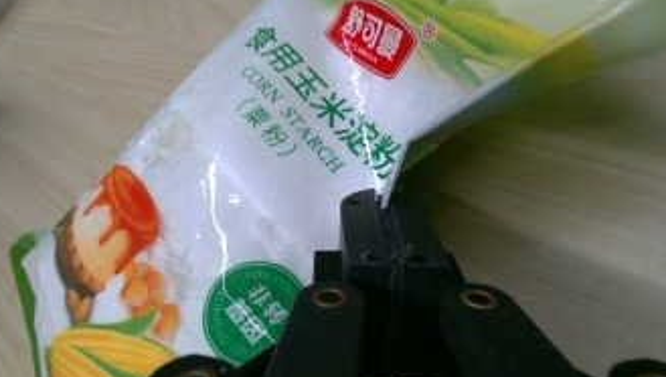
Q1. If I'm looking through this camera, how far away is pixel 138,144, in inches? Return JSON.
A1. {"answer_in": 5.3}

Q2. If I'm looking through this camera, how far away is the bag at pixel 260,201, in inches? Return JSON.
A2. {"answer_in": 4.3}

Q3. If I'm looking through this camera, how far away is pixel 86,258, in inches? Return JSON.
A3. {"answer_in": 4.7}

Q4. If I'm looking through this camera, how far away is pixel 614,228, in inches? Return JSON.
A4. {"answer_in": 4.5}

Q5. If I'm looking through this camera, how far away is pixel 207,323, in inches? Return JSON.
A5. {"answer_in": 3.8}

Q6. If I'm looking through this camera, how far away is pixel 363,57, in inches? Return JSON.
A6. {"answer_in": 4.4}

